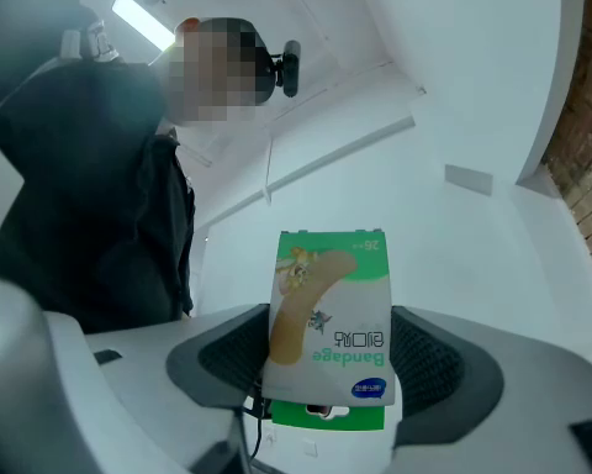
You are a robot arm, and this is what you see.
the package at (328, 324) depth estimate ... 0.092 m.
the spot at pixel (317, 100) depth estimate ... 1.740 m.
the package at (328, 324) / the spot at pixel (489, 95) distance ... 0.872 m.
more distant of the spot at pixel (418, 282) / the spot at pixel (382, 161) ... The spot at pixel (382, 161).
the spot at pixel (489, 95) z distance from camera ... 0.331 m.
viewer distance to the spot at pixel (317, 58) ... 1.539 m.
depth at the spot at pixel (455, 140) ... 0.625 m.
